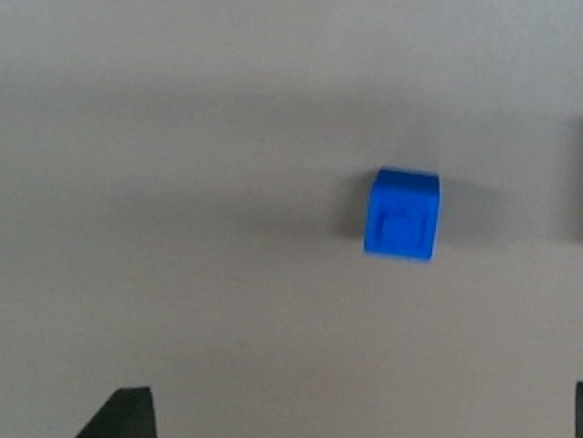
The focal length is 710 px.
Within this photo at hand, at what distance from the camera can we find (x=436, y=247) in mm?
533

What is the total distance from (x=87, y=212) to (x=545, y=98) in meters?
0.359

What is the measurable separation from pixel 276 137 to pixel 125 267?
15.9 centimetres

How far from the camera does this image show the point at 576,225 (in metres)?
0.509

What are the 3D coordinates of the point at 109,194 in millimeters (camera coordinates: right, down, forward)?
(-136, -21, 575)

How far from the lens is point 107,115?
559mm

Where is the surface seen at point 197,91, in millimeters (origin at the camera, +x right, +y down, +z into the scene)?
(-69, -96, 541)

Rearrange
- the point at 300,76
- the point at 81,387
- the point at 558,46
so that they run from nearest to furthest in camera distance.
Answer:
the point at 558,46
the point at 300,76
the point at 81,387

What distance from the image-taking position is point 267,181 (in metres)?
0.548

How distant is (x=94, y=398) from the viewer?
0.621 meters

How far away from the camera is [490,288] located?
0.534 metres

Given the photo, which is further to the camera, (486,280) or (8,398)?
(8,398)

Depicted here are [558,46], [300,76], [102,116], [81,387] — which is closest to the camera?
[558,46]

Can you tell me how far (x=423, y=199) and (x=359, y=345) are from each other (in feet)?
0.511

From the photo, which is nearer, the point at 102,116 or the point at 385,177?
the point at 385,177

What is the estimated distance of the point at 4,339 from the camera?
62.3 cm

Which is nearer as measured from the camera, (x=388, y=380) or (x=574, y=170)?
(x=574, y=170)

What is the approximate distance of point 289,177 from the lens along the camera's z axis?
21.41 inches

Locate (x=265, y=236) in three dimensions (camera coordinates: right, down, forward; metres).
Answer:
(-0.018, 0.012, 0.559)

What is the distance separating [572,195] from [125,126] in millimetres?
340

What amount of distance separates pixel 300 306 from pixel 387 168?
128mm

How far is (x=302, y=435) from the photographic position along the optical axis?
594mm

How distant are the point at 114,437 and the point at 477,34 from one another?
42.6cm
